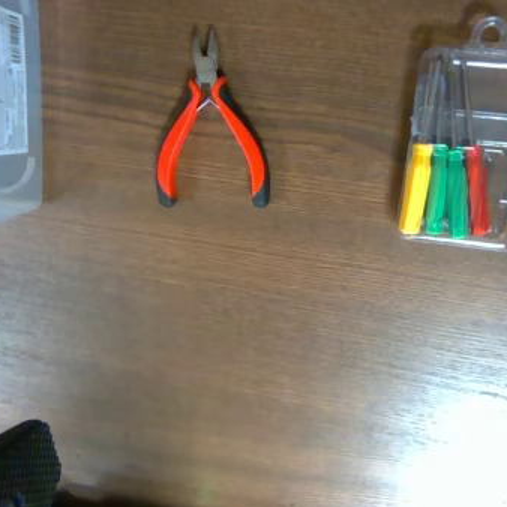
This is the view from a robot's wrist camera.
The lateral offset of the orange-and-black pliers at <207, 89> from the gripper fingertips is 0.05 m left.
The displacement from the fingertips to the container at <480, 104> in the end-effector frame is 0.11 m right, 0.04 m up and 0.23 m forward.
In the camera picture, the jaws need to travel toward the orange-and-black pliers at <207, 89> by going up.
